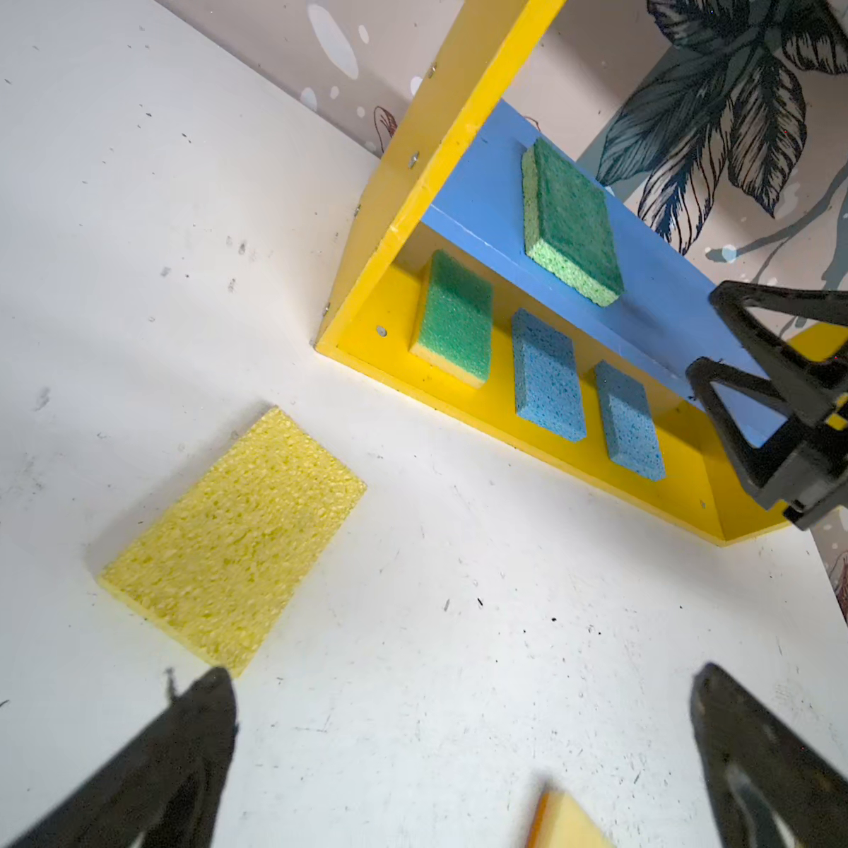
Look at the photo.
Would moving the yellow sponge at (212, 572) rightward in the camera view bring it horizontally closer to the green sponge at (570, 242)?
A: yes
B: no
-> A
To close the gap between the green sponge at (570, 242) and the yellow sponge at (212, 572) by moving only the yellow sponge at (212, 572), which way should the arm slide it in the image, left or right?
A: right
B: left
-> A
